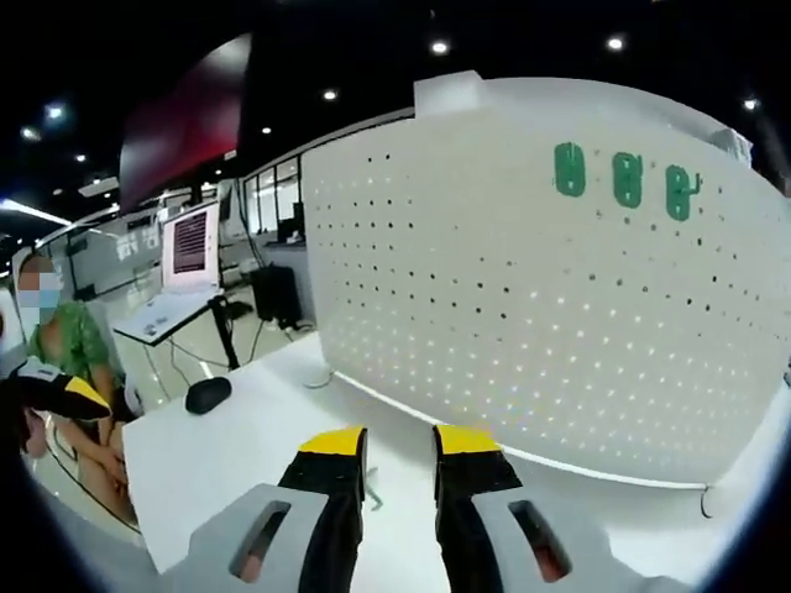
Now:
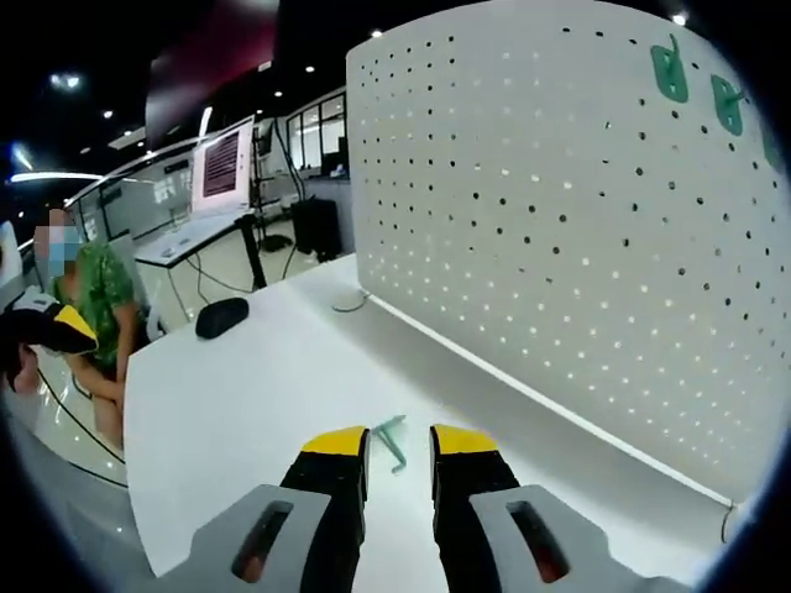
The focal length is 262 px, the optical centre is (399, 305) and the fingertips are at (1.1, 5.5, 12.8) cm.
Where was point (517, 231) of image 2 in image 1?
[469, 304]
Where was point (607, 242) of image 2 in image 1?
[546, 303]
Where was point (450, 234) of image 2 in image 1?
[410, 308]
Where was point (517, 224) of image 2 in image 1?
[468, 298]
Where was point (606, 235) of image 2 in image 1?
[544, 297]
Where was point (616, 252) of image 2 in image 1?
[552, 310]
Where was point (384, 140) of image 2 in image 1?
[348, 227]
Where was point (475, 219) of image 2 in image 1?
[432, 296]
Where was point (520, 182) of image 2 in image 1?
[468, 263]
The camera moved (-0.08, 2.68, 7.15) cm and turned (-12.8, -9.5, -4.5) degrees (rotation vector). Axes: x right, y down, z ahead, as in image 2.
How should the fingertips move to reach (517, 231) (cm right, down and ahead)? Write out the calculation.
Same point in image 1: (469, 304)
Lens distortion: too large to triangulate
Estimated depth ~ 18.9 cm
Right of the camera ~ 9.4 cm
Down from the camera ~ -5.9 cm
From the fingertips = (right, down, depth) - fingertips = (9.4, -5.9, 18.9) - (1.1, 5.5, 12.8) = (8.3, -11.4, 6.1) cm
Would the fingertips close on that exact spot? no
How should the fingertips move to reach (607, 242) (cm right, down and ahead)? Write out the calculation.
Same point in image 1: (546, 303)
Lens distortion: too large to triangulate
Estimated depth ~ 13.6 cm
Right of the camera ~ 14.5 cm
Down from the camera ~ -4.4 cm
From the fingertips = (right, down, depth) - fingertips = (14.5, -4.4, 13.6) - (1.1, 5.5, 12.8) = (13.4, -9.9, 0.8) cm
Would the fingertips close on that exact spot? no
